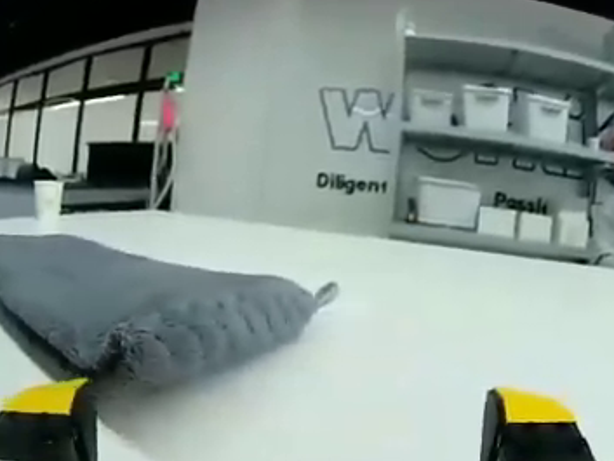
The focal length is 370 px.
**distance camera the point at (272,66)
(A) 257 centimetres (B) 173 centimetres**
A

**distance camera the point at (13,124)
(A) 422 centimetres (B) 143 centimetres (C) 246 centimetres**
A

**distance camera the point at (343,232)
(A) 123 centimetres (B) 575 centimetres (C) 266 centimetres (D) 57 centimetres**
C

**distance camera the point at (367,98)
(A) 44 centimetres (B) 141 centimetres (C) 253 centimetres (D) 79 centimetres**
C

